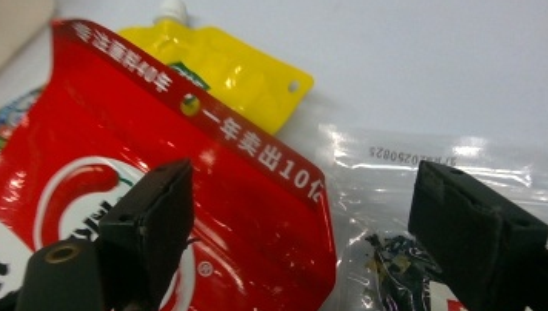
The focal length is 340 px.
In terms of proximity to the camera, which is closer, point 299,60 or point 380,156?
point 380,156

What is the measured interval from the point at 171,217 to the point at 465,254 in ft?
0.225

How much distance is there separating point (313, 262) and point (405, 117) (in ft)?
0.404

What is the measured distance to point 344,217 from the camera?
16.7 cm

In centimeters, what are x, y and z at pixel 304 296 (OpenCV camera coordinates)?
(1.0, 4.7, 10.9)

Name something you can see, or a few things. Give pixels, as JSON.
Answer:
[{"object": "clear packet", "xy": [376, 194]}]

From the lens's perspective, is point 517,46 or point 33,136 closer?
point 33,136

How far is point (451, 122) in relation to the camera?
19.4 centimetres

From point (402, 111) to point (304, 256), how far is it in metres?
0.126

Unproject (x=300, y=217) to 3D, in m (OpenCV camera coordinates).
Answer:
(0.009, 0.021, 0.110)

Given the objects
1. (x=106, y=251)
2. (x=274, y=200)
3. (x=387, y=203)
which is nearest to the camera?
(x=106, y=251)

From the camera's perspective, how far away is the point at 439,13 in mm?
240

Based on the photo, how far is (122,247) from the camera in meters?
0.065

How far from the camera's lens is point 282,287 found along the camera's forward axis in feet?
0.364

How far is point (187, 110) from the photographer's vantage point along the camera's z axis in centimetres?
12.6

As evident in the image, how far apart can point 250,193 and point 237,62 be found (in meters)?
0.115

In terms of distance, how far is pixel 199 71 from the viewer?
0.686ft

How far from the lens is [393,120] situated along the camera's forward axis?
7.73 inches
